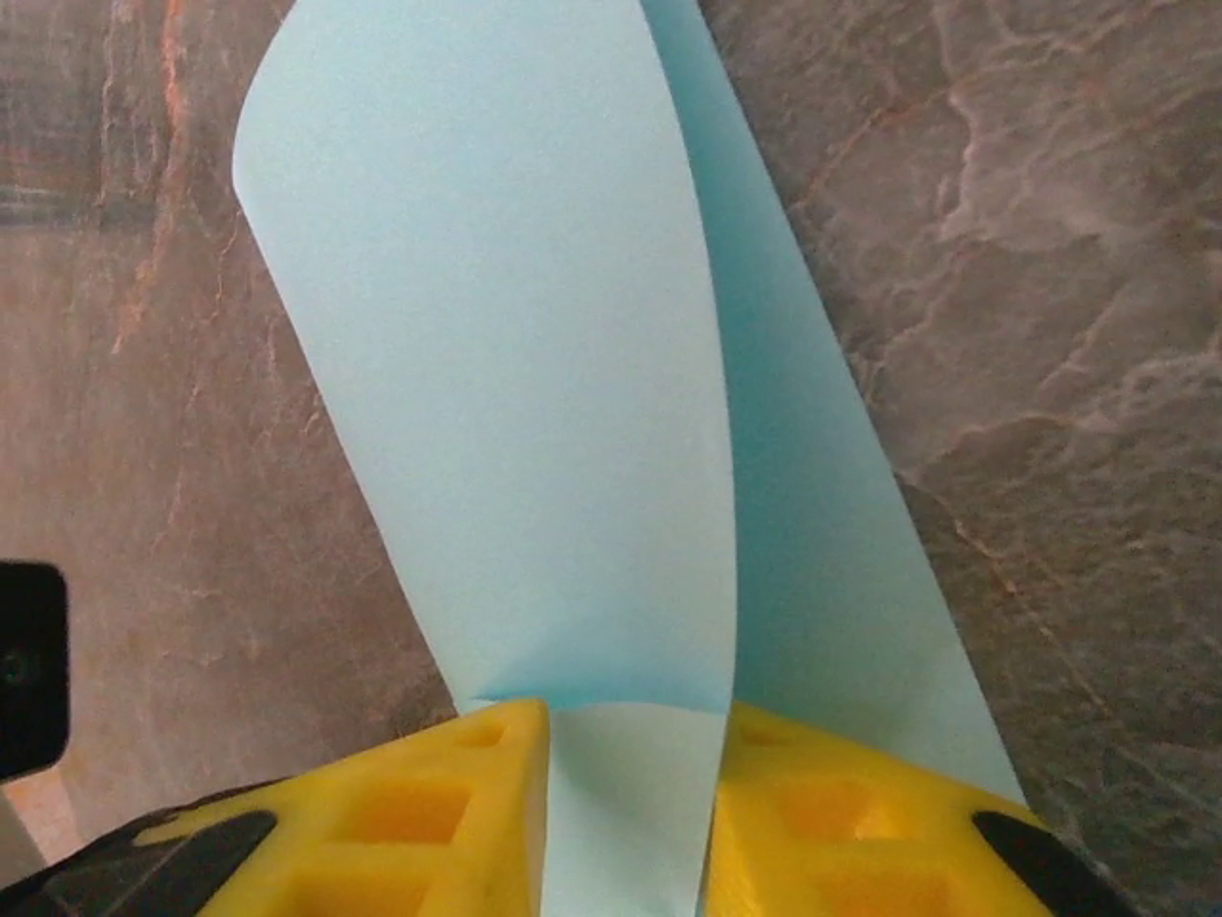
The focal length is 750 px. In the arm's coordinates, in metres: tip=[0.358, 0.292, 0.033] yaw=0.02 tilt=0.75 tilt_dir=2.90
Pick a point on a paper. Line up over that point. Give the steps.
Paper: at (464, 182)
Where the gripper would land: (675, 694)
Offset right in the image ≈ -0.040 m
Offset up in the image ≈ 0.067 m
Image right, in the arm's axes = (cos(yaw), sin(yaw)) = (cos(0.02), sin(0.02)) = (1.000, 0.020)
Image up, in the arm's axes = (-sin(yaw), cos(yaw)) = (-0.020, 1.000)
Move = offset right · image right + offset up · image up = -0.040 · (1.000, 0.020) + 0.067 · (-0.020, 1.000) = (-0.041, 0.066) m
Target = tip + move = (0.358, 0.292) + (-0.041, 0.066) = (0.317, 0.358) m
Distance to move = √((-0.041)² + 0.066²) = 0.078 m
Lined up to begin with (within 0.02 m)? 0.078 ≥ 0.02, so no
